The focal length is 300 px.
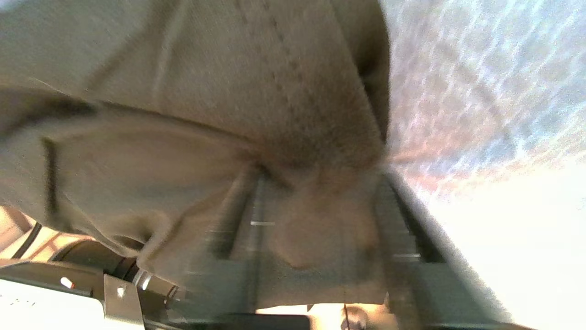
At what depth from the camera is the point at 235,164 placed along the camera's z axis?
12.2cm

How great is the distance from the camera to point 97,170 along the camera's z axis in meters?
0.14

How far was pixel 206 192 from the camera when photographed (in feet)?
0.44

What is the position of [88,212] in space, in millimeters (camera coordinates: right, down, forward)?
(-104, 23, 148)

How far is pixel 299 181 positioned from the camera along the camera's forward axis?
11.8 cm

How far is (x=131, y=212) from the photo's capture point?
14.4 centimetres

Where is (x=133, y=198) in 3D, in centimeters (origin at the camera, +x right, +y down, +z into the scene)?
(-7.7, 1.5, 14.1)

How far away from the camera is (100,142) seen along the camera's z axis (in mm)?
130

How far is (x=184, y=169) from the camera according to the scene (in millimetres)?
130

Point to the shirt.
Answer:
(182, 91)

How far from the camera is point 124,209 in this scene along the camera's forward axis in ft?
0.47
